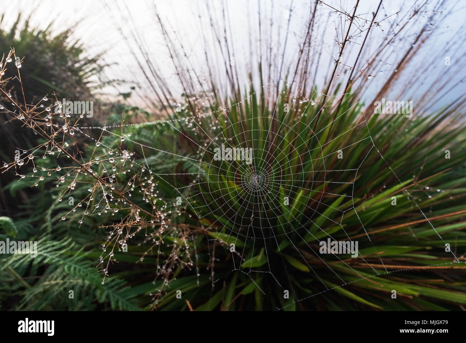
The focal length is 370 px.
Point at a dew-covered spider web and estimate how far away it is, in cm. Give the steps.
Location: (275, 186)
Endpoints: (74, 128), (451, 262)
Apparent span = sqrt((451 - 74)^2 + (262 - 128)^2) = 400 px
Real span ≈ 64.0 cm
Depth = focal length * real span / apparent span = 370 * 64.0 / 400 = 59.2 cm
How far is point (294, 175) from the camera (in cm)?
58.1
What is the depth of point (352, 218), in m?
0.588
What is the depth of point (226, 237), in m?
0.565
